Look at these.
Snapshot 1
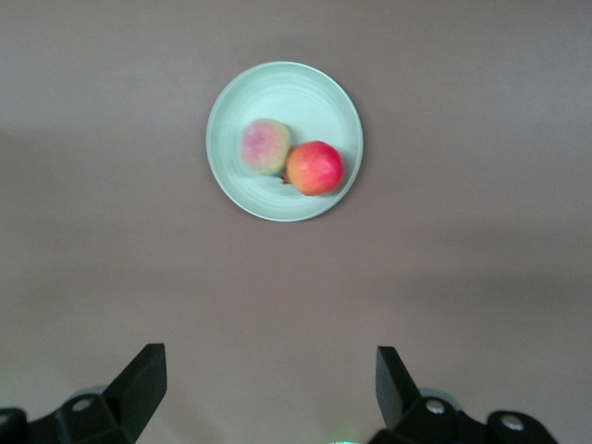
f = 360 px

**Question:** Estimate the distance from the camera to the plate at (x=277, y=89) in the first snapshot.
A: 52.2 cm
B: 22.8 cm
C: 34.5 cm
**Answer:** A

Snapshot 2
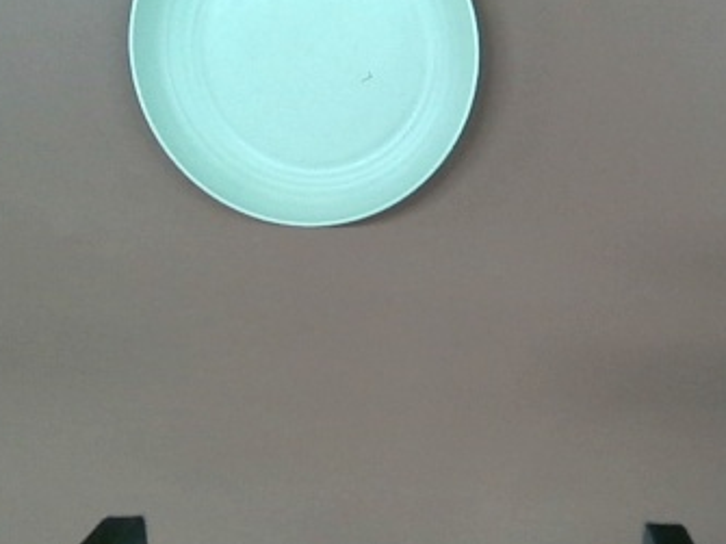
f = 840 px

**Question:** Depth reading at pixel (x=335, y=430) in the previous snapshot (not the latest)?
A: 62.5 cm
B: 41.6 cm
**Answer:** A

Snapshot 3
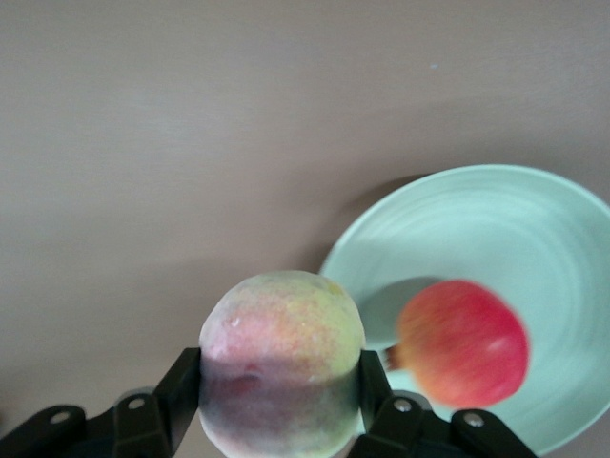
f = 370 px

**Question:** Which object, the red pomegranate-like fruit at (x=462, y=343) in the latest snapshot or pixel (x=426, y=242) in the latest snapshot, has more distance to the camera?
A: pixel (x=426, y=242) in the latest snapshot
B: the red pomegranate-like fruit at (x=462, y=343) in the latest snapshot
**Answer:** A

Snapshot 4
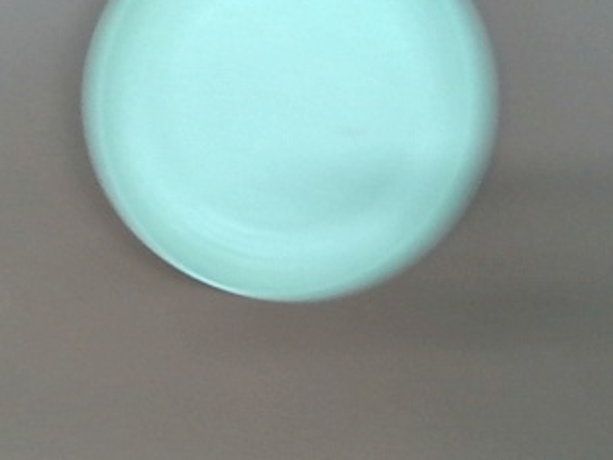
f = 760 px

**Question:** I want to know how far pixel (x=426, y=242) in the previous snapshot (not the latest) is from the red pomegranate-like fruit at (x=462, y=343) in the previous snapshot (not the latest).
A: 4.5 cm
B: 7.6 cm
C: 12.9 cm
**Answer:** B

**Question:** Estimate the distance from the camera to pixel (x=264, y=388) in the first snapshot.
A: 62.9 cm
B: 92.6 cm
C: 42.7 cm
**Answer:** A

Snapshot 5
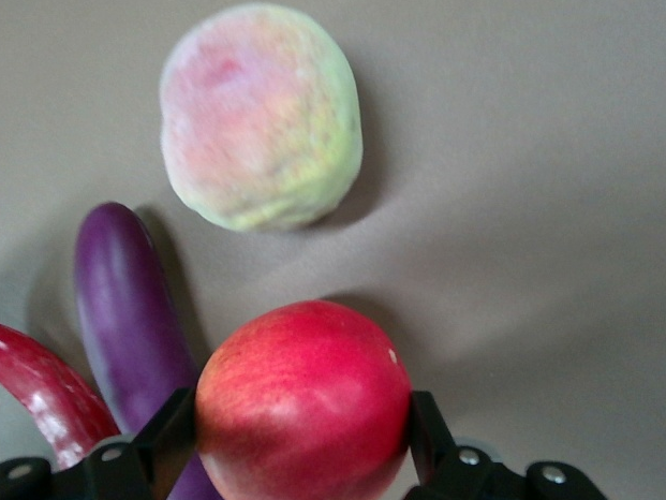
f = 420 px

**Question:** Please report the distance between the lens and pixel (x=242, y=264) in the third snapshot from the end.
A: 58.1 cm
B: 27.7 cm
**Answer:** B

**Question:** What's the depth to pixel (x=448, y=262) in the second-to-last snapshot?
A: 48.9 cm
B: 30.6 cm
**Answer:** A

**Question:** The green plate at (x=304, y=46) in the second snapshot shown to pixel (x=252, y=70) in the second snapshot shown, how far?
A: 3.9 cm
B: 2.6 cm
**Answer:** A

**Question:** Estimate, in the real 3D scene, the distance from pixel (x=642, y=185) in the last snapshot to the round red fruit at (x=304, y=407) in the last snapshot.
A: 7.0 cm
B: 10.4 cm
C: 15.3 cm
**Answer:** C

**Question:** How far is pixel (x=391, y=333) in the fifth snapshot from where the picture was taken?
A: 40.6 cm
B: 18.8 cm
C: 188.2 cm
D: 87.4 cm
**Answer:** B

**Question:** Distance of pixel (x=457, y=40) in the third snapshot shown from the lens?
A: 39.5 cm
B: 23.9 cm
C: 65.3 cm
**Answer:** B

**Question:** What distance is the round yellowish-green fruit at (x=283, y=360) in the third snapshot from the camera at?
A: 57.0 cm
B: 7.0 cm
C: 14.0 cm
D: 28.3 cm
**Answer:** C

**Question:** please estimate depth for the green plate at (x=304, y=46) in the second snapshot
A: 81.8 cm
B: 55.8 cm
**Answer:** B

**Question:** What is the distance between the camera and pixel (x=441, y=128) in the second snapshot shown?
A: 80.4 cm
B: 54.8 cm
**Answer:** B

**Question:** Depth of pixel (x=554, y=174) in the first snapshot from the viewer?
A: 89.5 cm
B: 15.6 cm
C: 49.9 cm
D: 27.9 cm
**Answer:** C

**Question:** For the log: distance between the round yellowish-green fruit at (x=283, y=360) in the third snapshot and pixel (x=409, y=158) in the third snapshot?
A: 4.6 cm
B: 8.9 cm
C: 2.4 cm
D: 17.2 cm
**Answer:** D

